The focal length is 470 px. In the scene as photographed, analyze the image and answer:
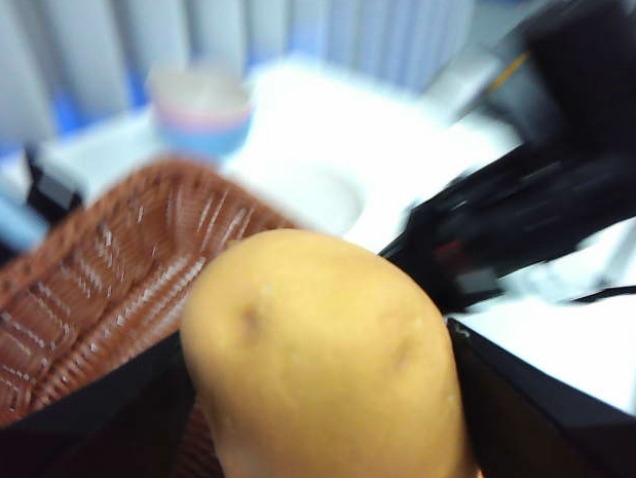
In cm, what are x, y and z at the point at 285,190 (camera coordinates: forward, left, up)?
(65.6, 4.6, 6.8)

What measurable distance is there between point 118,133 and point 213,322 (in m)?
0.736

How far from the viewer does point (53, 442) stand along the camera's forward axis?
2.79 inches

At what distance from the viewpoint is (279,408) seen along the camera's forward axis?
84mm

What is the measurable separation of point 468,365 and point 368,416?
0.039 metres

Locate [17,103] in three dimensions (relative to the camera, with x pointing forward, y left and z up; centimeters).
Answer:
(61.5, 39.0, 17.7)

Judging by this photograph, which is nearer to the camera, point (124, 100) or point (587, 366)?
point (587, 366)

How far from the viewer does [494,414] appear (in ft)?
0.330

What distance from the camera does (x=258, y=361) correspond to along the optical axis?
0.086 meters

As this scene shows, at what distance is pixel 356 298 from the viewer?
0.090 meters

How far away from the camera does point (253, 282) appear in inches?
3.67

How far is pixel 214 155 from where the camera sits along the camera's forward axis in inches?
26.32

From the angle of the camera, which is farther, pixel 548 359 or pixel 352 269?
pixel 548 359

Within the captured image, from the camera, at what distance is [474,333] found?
0.391 ft

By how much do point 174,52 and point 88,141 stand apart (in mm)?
206

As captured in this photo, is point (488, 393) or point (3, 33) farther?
point (3, 33)

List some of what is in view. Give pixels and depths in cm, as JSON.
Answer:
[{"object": "potato", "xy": [322, 354], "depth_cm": 8.4}]

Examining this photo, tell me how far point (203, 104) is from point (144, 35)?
20.7 cm
